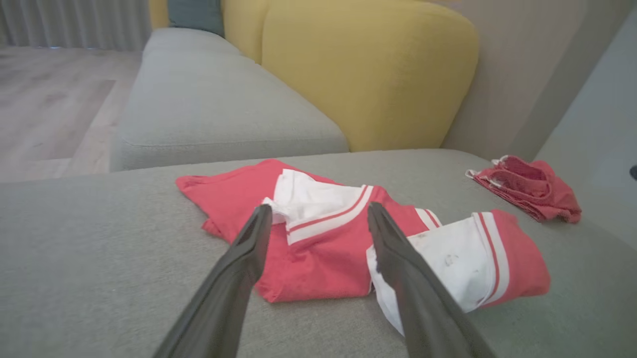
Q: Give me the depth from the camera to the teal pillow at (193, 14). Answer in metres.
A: 2.037
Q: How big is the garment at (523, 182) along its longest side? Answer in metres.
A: 0.175
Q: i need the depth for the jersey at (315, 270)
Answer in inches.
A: 8.3
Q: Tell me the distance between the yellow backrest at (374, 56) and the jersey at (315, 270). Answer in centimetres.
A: 60.4
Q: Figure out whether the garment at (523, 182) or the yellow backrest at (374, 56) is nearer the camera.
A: garment
